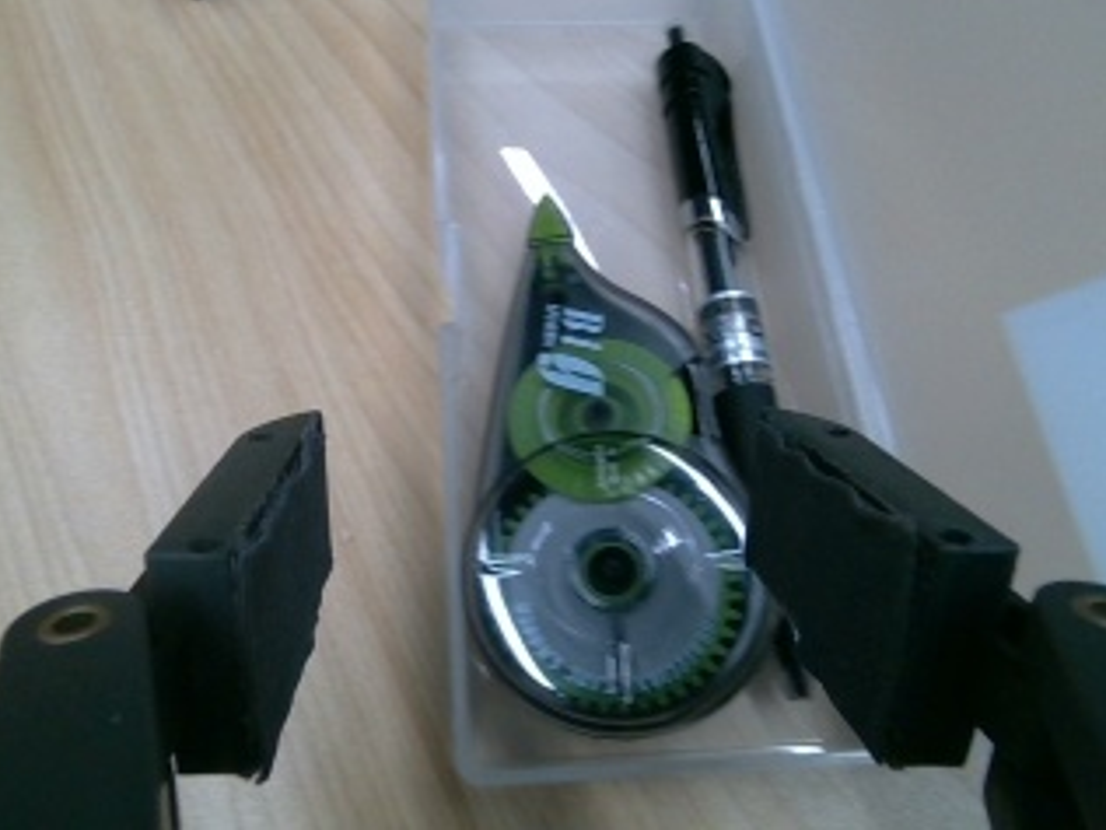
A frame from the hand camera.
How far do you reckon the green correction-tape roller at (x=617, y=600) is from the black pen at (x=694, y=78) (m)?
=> about 0.118 m
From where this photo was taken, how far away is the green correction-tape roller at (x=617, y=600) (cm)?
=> about 12.4 cm
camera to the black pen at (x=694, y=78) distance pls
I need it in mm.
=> about 170 mm
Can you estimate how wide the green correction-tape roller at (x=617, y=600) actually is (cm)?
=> about 4.1 cm
